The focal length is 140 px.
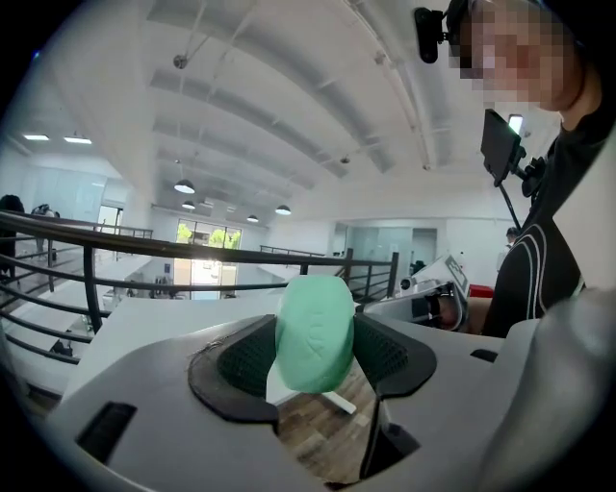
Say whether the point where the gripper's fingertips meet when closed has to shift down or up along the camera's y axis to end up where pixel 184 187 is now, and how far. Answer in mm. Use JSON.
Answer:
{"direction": "up", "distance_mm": 1719}

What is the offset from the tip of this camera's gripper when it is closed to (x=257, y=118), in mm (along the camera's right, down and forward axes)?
(-1367, -3303, 2775)

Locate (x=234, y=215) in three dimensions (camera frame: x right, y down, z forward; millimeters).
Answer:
(-4394, -1728, 7723)

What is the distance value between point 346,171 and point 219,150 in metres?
4.561

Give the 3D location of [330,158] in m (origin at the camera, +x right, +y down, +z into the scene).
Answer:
(0.669, -2.971, 4.461)

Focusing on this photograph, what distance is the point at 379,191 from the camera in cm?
462.8

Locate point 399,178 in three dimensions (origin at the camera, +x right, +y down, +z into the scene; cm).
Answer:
(294.9, -224.2, 413.1)

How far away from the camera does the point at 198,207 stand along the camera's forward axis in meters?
6.622

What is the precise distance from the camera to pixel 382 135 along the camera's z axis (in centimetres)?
291.1

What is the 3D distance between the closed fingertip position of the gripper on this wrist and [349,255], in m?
5.379

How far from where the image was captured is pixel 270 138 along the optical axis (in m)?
3.704

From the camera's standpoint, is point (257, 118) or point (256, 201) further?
point (256, 201)

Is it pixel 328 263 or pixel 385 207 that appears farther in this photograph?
pixel 385 207

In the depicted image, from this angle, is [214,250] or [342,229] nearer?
[214,250]

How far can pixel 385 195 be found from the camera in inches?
176.71

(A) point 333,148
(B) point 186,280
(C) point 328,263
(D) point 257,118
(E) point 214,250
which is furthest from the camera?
(B) point 186,280

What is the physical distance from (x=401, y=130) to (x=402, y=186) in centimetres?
193.6

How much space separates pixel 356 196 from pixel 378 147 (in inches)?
79.98

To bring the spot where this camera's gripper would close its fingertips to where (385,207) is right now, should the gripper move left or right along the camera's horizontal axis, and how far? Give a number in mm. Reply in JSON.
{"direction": "right", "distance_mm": 2493}

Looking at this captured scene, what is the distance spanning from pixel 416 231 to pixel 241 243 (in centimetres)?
948.9

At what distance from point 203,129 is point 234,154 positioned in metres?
1.305

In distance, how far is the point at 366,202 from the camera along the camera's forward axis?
16.318 feet

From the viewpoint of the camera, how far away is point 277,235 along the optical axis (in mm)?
8470

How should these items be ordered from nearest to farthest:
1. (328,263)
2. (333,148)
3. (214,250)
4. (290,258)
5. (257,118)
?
(214,250) → (290,258) → (328,263) → (257,118) → (333,148)

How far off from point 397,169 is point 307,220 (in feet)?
14.215

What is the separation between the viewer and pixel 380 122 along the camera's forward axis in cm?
253.7

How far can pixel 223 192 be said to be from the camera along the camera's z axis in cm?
679.6
